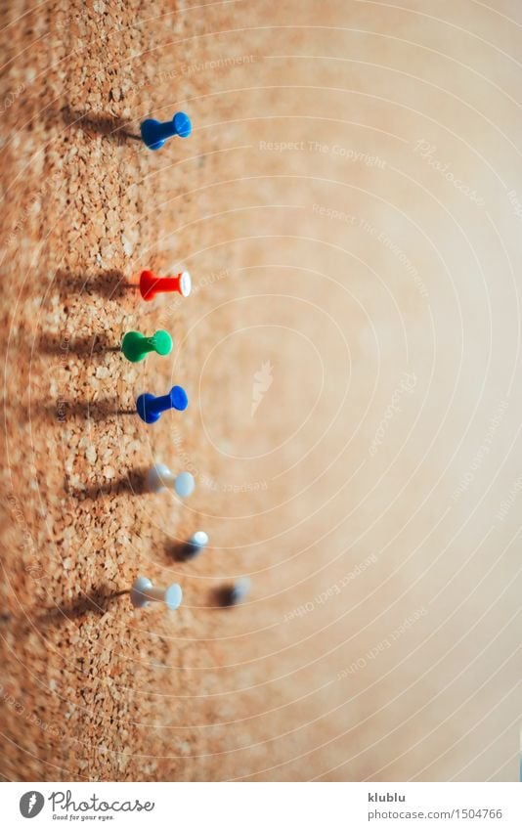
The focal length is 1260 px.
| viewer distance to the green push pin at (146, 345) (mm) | 291 |
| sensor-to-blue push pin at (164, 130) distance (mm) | 297 |
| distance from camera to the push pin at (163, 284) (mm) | 298 |
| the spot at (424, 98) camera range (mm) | 350 |
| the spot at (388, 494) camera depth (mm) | 355 |
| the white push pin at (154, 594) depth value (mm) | 306 |
